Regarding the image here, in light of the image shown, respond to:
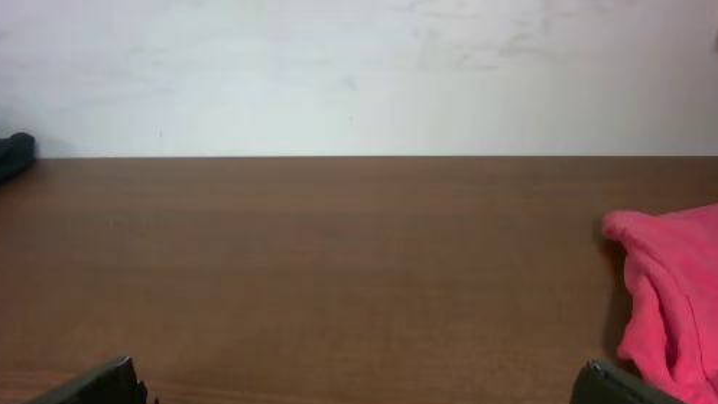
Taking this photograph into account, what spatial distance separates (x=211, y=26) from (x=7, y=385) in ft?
1.422

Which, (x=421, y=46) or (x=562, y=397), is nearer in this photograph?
(x=562, y=397)

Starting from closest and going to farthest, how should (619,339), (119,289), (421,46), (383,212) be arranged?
1. (619,339)
2. (119,289)
3. (383,212)
4. (421,46)

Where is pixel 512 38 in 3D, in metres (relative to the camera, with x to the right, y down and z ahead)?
(0.175, -0.187, 0.539)

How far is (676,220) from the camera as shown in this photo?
1.413 feet

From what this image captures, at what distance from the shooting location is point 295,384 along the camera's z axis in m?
0.301

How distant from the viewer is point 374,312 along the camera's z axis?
359 mm

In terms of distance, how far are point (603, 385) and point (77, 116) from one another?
72.9cm

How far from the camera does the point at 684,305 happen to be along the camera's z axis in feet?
1.013

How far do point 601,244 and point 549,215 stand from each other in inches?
2.37

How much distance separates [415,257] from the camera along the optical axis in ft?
1.369

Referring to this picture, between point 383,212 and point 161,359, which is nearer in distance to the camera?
point 161,359

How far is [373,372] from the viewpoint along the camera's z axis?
307mm

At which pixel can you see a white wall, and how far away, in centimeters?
[360,39], 56.2 centimeters

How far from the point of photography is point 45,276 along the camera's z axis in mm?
420

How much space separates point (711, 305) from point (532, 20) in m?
0.344

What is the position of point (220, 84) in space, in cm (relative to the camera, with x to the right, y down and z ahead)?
(-17.9, -15.2, 60.7)

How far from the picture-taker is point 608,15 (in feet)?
1.688
